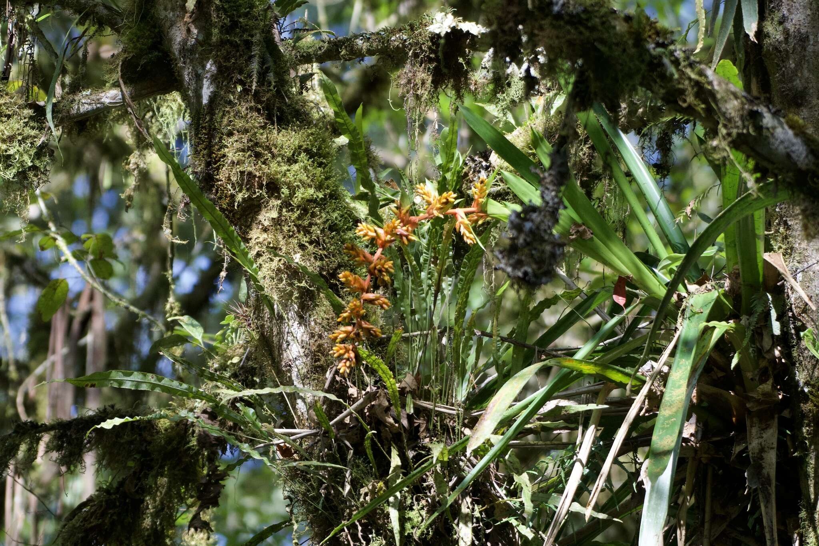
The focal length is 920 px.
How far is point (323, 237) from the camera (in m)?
1.552
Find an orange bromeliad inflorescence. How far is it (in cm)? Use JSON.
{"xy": [387, 266], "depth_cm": 141.8}
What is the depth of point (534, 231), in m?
1.060
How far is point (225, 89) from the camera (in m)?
1.633
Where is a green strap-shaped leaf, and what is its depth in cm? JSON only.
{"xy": [573, 205], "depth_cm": 140.1}
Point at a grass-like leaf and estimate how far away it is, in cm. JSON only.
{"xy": [708, 240], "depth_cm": 124.8}
